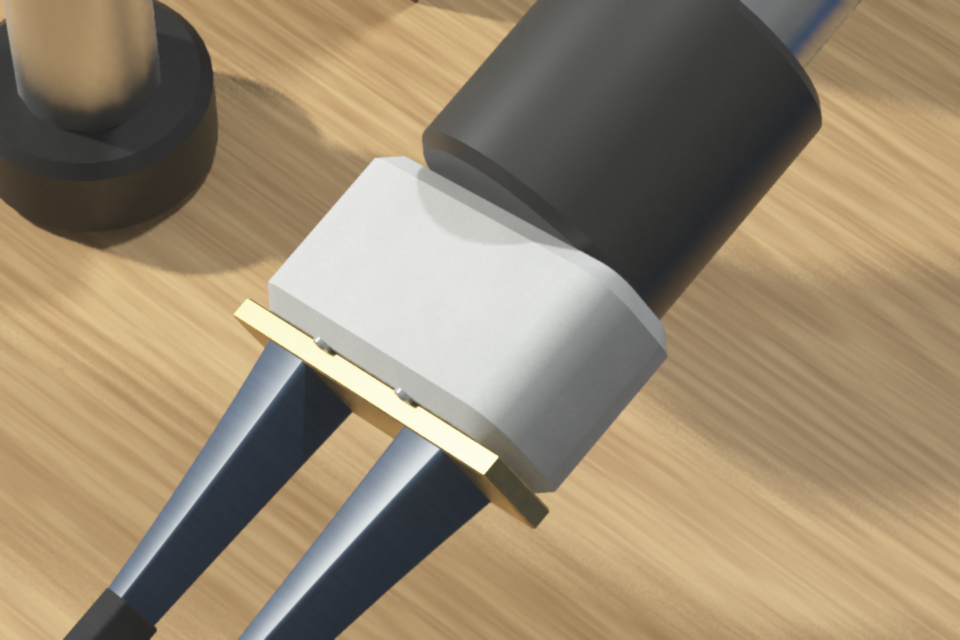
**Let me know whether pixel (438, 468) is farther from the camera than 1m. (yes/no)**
No.

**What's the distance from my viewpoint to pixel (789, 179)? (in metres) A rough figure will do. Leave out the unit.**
1.17

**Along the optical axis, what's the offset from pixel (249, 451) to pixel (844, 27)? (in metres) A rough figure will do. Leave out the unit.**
0.37

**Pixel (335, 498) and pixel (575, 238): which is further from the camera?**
pixel (335, 498)

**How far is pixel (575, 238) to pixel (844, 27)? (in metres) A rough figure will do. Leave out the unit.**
0.42

